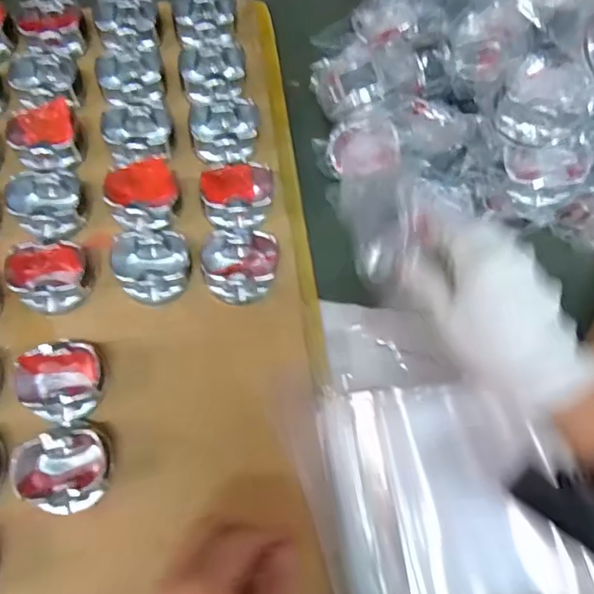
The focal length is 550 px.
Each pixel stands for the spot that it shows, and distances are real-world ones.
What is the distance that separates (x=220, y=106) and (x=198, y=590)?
0.43 metres

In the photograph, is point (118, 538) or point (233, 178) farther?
point (233, 178)

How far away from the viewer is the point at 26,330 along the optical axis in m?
0.49

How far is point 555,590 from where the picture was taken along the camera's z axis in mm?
435

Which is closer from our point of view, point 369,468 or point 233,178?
point 369,468

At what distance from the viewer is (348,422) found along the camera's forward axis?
477 millimetres

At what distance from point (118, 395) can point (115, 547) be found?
12.3cm

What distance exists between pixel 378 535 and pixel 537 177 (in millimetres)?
331

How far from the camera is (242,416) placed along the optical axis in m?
0.50

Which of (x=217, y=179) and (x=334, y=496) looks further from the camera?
(x=217, y=179)

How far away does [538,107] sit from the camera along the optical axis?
470mm

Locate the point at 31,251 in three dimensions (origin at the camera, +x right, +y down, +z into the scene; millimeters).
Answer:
(-241, -41, 470)

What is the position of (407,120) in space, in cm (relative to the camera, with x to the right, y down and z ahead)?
(10.9, -17.7, 54.9)

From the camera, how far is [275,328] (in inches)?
20.35

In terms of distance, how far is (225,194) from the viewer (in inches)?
20.50

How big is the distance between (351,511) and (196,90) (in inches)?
16.79

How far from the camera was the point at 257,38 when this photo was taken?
60.5 cm

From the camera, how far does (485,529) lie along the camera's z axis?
1.530 ft

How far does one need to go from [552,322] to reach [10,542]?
17.43 inches

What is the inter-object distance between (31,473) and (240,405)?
0.18 meters

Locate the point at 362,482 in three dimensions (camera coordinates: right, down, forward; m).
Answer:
(0.052, 0.151, 0.466)
